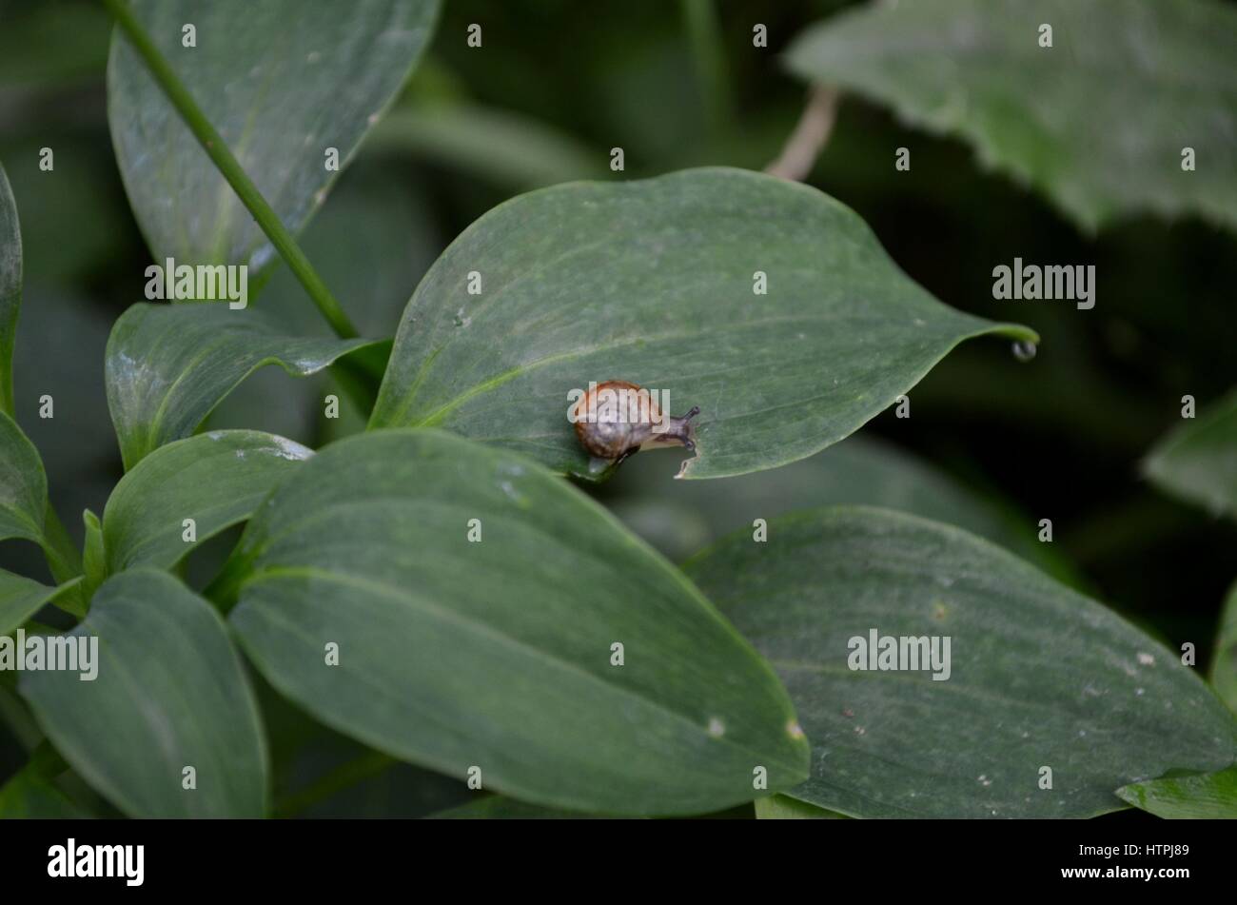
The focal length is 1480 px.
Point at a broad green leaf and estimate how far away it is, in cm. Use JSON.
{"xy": [667, 322], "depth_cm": 17.6}
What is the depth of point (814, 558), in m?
0.185
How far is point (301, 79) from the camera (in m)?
0.214
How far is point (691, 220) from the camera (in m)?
0.181
